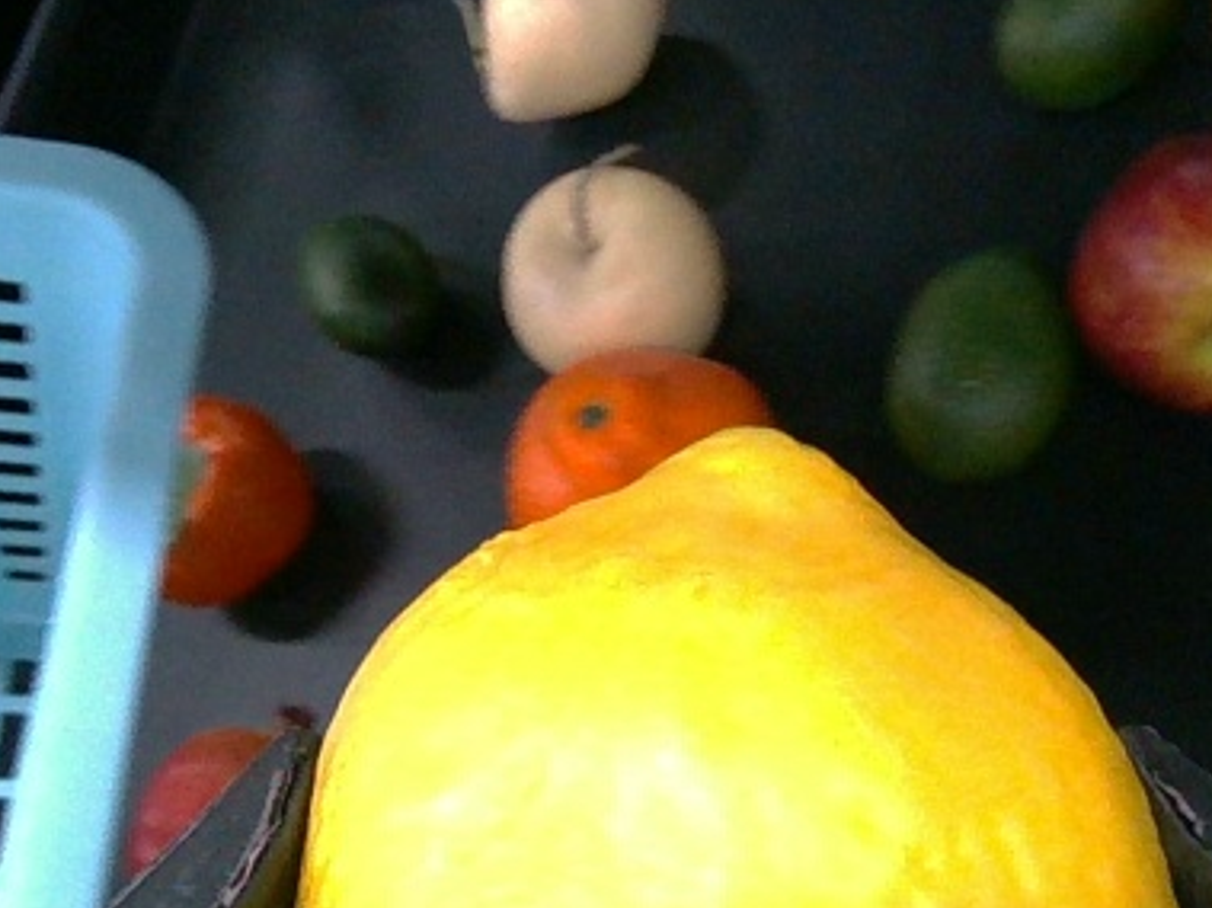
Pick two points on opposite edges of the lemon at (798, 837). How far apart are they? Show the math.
Actual size ≈ 5.4 cm
Edge pixels: (308, 837), (1159, 837)
Size in the image = 1159 - 308 = 851 px
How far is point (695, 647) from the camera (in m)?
0.073
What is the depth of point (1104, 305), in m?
0.373
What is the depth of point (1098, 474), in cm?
40.8
